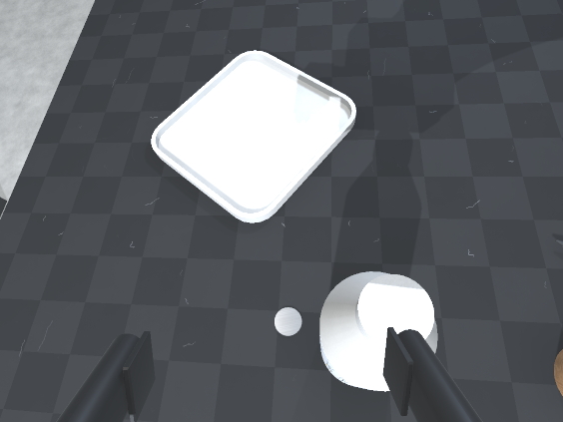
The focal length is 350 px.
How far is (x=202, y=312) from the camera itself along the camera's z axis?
0.319 m

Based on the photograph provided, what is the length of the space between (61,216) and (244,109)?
0.234m

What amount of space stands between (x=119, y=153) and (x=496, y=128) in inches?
16.47

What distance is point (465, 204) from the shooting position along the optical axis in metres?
0.339

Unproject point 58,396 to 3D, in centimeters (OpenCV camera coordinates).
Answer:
(-19.2, 16.0, 30.1)

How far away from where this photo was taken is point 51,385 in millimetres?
305

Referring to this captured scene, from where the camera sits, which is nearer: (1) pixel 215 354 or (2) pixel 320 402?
(2) pixel 320 402

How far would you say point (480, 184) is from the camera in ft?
1.136

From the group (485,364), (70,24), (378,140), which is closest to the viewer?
(485,364)

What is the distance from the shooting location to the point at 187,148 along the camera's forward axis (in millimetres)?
399

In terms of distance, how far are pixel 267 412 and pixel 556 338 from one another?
241 millimetres

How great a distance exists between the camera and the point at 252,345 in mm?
302

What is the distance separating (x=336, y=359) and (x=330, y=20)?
442 millimetres

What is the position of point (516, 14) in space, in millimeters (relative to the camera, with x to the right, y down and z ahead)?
(293, -245, 441)

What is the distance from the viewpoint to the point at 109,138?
422 millimetres

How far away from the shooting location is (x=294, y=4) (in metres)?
0.493

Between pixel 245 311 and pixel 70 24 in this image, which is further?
pixel 70 24
